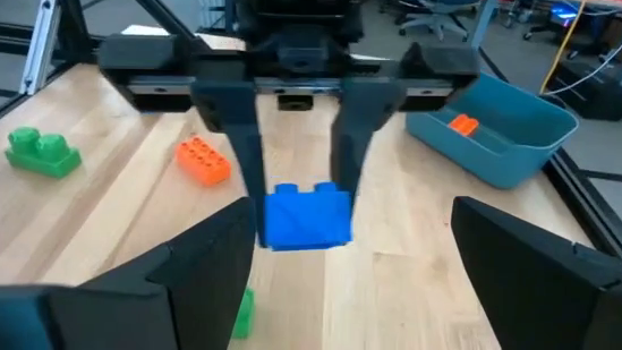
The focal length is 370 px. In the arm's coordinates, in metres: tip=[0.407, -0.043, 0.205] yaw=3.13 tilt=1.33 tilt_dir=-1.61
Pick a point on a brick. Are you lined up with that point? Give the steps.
Brick: pixel (307, 218)
Spot straight below the gripper: below the picture
Gap right in the picture ≈ -0.011 m
Gap up in the picture ≈ 0.028 m
Picture right, in the arm's axes = (cos(yaw), sin(yaw)) = (cos(3.13), sin(3.13)) = (-1.000, 0.012)
Picture up, in the arm's axes = (-sin(yaw), cos(yaw)) = (-0.012, -1.000)
Move = gap right × picture right + gap up × picture up = -0.011 × (-1.000, 0.012) + 0.028 × (-0.012, -1.000) = (0.011, -0.028) m
Goal = tip + move = (0.407, -0.043) + (0.011, -0.028) = (0.418, -0.071) m
Length of the move = √(0.011² + (-0.028)²) = 0.030 m
Lined up (within 0.02 m)? 0.030 ≥ 0.02, so no
